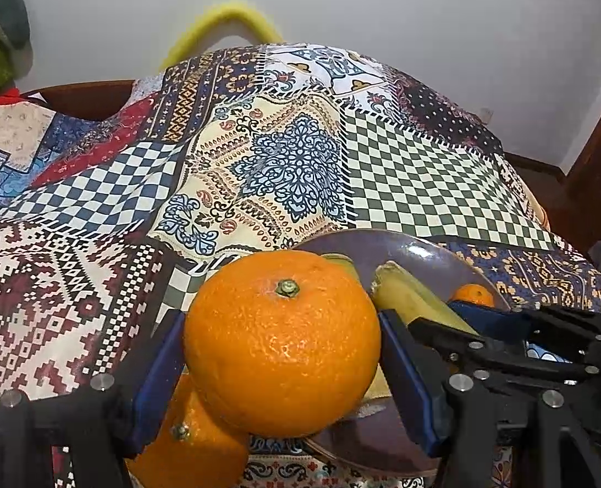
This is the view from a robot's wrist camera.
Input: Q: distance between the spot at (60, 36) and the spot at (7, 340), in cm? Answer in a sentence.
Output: The direct distance between the spot at (60, 36) and the spot at (7, 340) works out to 139.1 centimetres.
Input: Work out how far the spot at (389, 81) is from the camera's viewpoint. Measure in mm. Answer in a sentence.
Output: The distance from the camera to the spot at (389, 81) is 465 millimetres.
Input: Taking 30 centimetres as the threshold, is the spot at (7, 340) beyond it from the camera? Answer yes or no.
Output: no
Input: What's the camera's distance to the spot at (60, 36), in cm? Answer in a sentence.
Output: The z-distance from the camera to the spot at (60, 36) is 89.7 centimetres.
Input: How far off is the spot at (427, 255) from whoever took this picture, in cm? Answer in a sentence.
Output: In camera coordinates, the spot at (427, 255) has a depth of 26.2 centimetres.
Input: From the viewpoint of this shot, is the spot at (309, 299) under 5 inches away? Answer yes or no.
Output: yes
